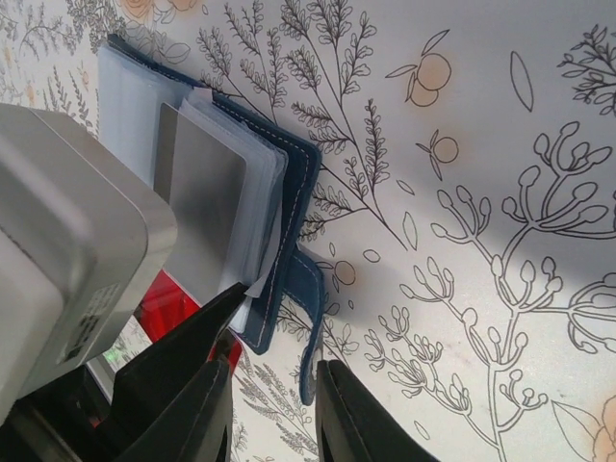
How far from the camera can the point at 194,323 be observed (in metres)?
0.137

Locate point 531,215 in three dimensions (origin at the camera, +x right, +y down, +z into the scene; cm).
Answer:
(5.4, -0.4, 10.4)

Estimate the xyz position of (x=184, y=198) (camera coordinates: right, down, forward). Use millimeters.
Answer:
(-55, -14, 179)

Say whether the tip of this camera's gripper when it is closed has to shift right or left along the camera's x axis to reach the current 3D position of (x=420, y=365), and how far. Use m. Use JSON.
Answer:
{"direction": "right", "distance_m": 0.042}

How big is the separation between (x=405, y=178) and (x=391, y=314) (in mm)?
45

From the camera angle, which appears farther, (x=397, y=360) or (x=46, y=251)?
(x=397, y=360)

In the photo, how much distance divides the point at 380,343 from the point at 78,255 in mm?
110

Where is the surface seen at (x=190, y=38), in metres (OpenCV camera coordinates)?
(-0.051, -0.083, 0.174)

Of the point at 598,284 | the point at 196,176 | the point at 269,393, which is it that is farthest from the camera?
the point at 269,393

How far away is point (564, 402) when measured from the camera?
0.361 ft

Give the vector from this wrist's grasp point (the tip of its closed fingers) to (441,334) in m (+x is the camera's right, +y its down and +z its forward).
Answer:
(0.047, -0.003, 0.034)

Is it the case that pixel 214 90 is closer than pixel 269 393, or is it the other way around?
pixel 214 90

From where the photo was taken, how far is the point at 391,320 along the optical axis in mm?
139

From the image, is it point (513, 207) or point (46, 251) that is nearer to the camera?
point (46, 251)

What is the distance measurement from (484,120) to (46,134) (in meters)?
0.098

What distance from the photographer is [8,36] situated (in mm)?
338

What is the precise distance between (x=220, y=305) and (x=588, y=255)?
112mm

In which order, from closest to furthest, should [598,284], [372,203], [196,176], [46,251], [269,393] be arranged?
1. [46,251]
2. [598,284]
3. [372,203]
4. [196,176]
5. [269,393]

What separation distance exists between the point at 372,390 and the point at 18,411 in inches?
4.39

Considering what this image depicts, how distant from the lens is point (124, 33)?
0.685 feet

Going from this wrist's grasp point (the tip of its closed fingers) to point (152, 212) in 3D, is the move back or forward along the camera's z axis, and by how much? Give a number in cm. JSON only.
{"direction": "back", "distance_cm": 2.2}

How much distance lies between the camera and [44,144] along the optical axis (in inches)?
2.65

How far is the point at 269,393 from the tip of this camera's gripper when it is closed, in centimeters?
11.3

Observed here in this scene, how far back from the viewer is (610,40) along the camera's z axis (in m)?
0.087

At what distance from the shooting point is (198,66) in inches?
6.87

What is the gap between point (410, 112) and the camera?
11.8cm

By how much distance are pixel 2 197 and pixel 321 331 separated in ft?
0.407
